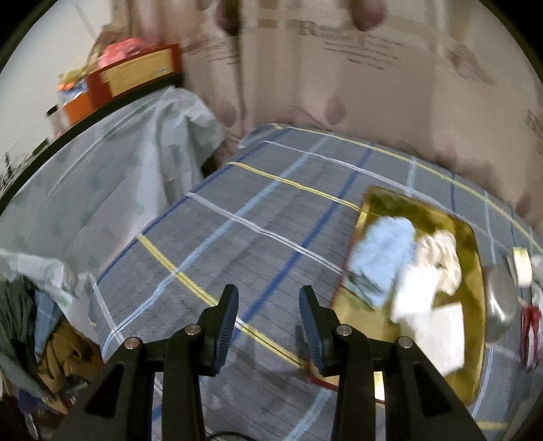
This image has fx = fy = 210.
[request] Which has more distance from the camera: pixel (x=206, y=313) or pixel (x=423, y=190)?
[reply] pixel (x=423, y=190)
[request] depth from camera for pixel (x=284, y=87)
(Unit: meters) Round it.
[reply] 0.43
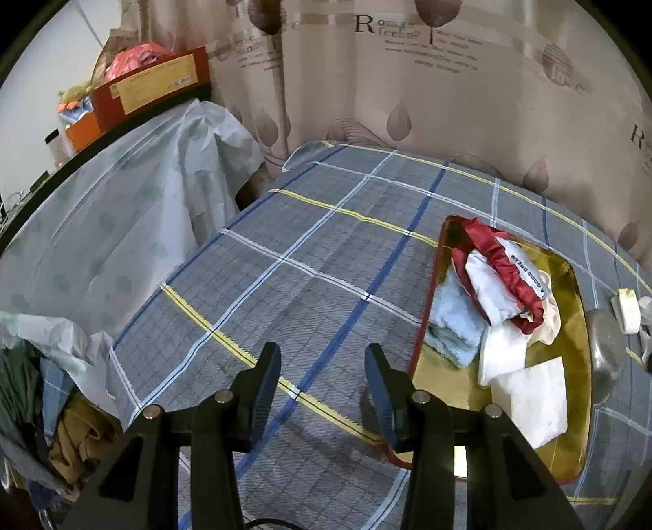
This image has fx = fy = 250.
[request] Which has more distance from the camera: pixel (x=331, y=376) or pixel (x=277, y=458)?
[reply] pixel (x=331, y=376)
[request] depth from camera for pixel (x=330, y=69)
(Unit: meters) Round it.
[reply] 0.36
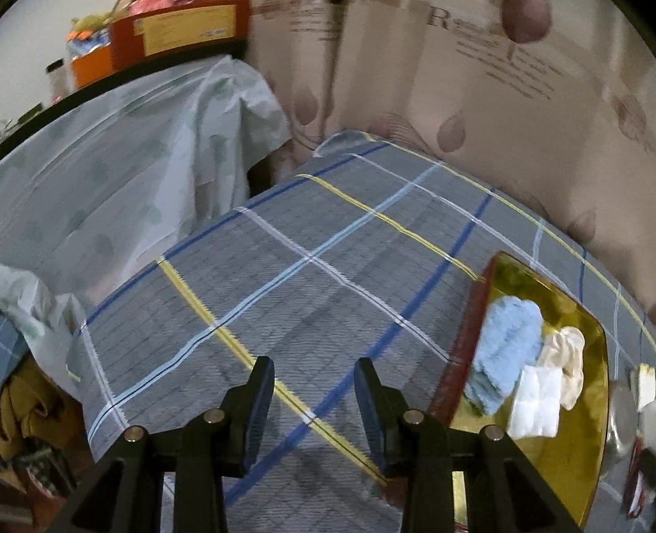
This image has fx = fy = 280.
[request] Which has more distance from the camera: pixel (x=170, y=484) or pixel (x=232, y=239)?
[reply] pixel (x=232, y=239)
[request] depth from camera for pixel (x=487, y=231)
(Unit: meters) Round it.
[reply] 0.33
